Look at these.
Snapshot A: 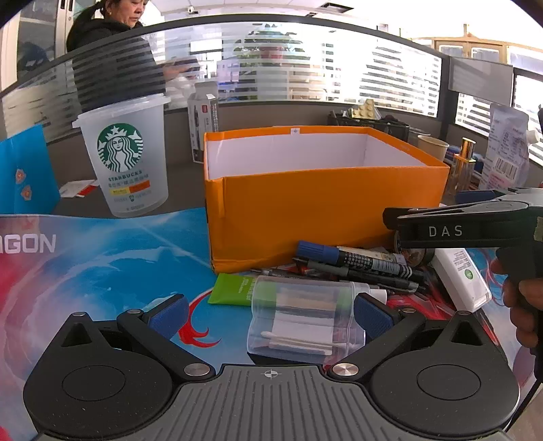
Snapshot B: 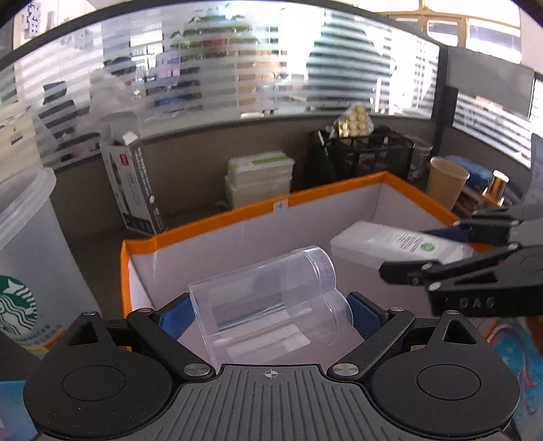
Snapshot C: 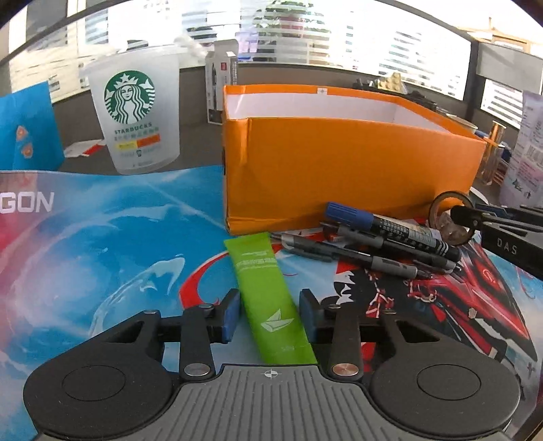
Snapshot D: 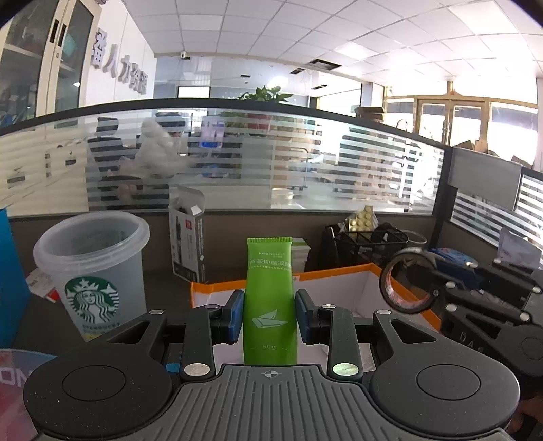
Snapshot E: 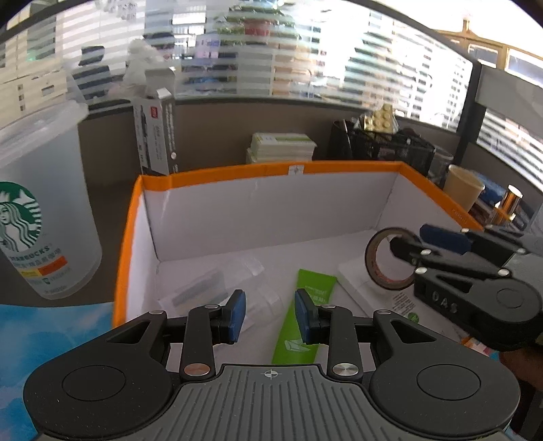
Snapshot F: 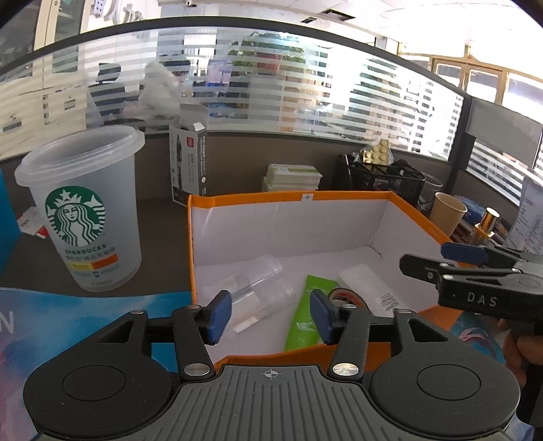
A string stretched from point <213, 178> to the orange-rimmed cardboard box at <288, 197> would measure 22.6 cm.
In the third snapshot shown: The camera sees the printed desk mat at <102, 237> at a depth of 21.4 cm.
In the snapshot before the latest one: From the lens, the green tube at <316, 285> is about 24.3 cm away.
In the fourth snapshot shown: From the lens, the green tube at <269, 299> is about 12.6 cm away.
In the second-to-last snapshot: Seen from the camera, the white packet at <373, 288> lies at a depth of 22.8 cm.
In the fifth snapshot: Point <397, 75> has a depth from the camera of 37.6 cm.
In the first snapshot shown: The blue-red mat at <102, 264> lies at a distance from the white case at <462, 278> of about 40.0 cm.
